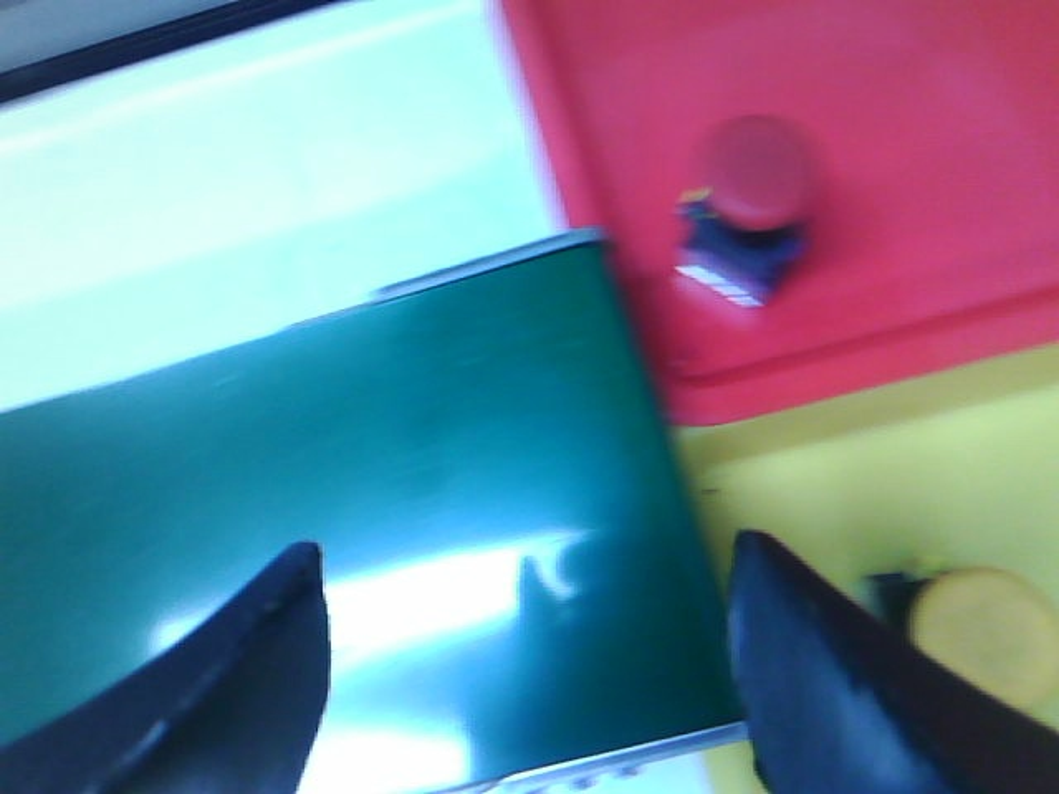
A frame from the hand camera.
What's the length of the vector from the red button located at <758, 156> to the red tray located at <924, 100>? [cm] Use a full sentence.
The Euclidean distance from the red button located at <758, 156> to the red tray located at <924, 100> measures 13.0 centimeters.
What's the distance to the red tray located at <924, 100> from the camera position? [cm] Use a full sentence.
From where the picture was taken, the red tray located at <924, 100> is about 34.2 centimeters away.
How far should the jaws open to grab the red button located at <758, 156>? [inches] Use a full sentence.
To grasp the red button located at <758, 156>, the gripper must open about 1.3 inches.
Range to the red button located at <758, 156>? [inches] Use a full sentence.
Along the camera's viewing axis, the red button located at <758, 156> is 10.3 inches out.
